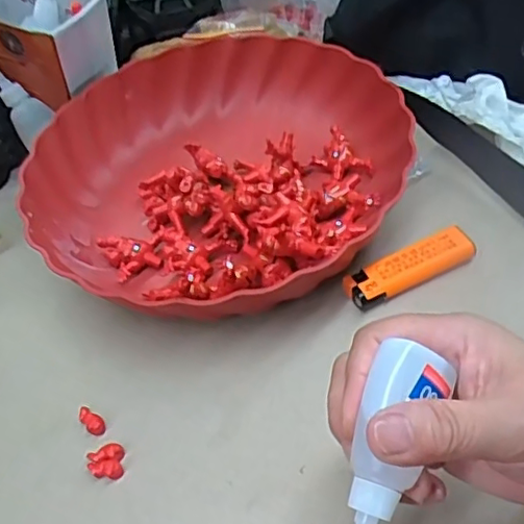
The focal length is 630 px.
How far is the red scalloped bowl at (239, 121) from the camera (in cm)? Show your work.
Edge pixels: (19, 174), (409, 174)
True size ≈ 26.3 cm
Apparent size = 409 − 19 = 390 px
Distance from the camera = focal length × true size / apparent size = 630 × 26.3 / 390 = 42.5 cm
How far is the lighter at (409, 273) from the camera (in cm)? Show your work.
Edge pixels: (347, 296), (470, 238)
True size ≈ 8.2 cm
Apparent size = √((470 − 347)² + (296 − 238)²) = 136 px
Distance from the camera = focal length × true size / apparent size = 630 × 8.2 / 136 = 38.0 cm
